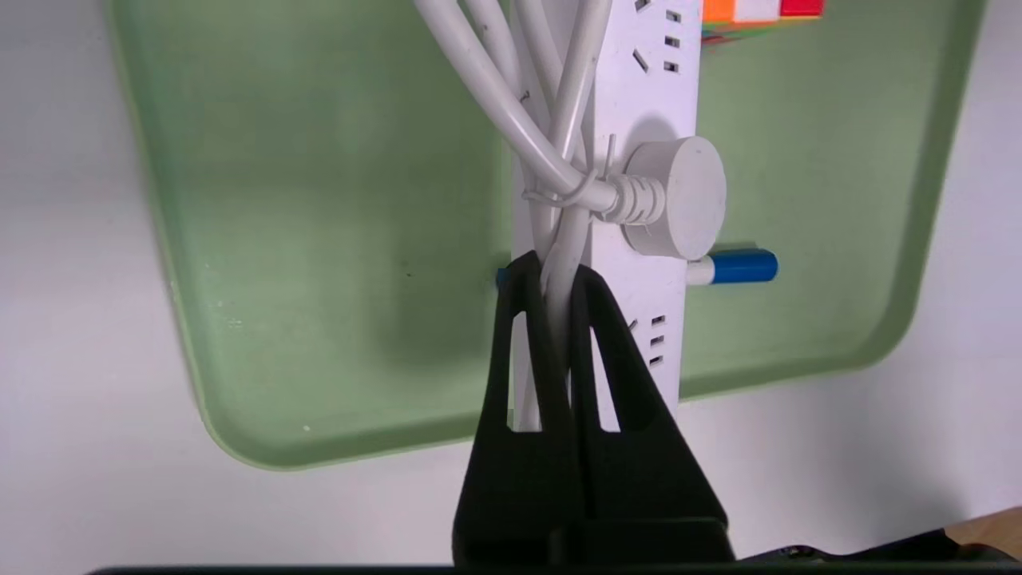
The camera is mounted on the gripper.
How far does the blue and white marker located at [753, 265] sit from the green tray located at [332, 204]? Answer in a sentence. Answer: The 3D distance between the green tray located at [332, 204] and the blue and white marker located at [753, 265] comes to 204 mm.
